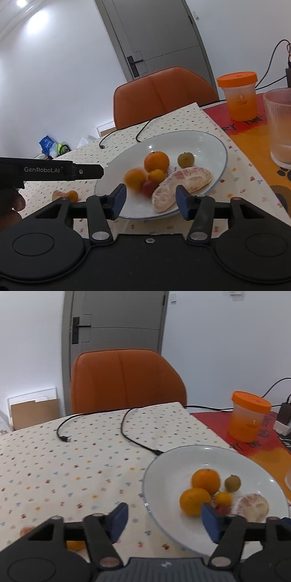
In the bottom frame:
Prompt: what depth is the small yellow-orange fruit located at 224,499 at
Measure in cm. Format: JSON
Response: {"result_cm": 23.2}

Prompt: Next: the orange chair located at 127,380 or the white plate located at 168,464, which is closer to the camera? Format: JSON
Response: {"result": "white plate"}

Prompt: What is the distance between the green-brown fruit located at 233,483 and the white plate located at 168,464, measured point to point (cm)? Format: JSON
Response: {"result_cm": 10.2}

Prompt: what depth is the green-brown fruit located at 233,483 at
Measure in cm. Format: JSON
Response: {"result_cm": 27.3}

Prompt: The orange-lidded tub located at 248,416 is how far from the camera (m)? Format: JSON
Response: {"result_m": 0.404}

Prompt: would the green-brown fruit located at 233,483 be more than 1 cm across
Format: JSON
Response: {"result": true}

